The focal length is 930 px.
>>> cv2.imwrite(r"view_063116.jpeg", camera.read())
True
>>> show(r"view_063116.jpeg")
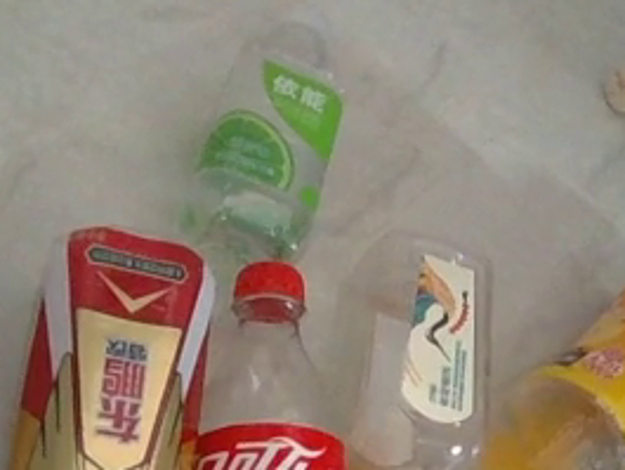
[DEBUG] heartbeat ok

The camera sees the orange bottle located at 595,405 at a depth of 0.403 m.
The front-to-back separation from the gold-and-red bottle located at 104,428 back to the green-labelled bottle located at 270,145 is 0.105 m.
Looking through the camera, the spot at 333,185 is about 0.490 m away.
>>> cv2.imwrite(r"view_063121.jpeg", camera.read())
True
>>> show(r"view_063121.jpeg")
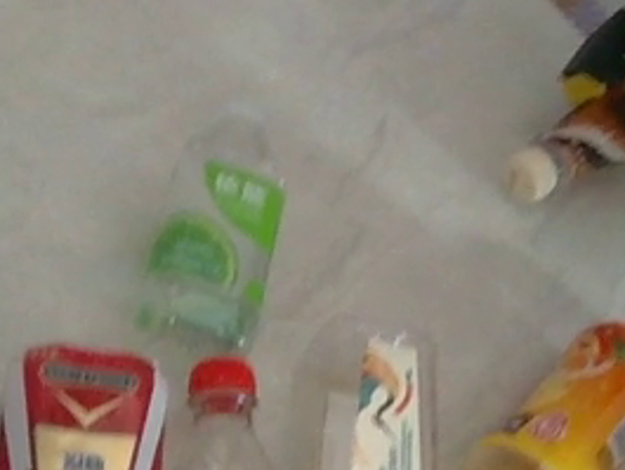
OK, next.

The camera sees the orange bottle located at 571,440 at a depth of 0.435 m.
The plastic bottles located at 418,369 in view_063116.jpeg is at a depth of 0.377 m.
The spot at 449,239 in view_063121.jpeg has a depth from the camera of 0.570 m.
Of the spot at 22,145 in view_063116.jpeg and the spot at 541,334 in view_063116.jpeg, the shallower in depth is the spot at 22,145 in view_063116.jpeg.
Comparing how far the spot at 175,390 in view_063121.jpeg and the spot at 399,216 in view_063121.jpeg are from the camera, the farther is the spot at 399,216 in view_063121.jpeg.
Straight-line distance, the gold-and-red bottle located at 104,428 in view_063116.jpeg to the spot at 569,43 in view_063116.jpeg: 0.461 m.
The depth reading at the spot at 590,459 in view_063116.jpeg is 0.405 m.
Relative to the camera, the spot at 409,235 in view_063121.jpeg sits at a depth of 0.559 m.
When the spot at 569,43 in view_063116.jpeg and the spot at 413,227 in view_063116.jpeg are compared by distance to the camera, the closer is the spot at 413,227 in view_063116.jpeg.
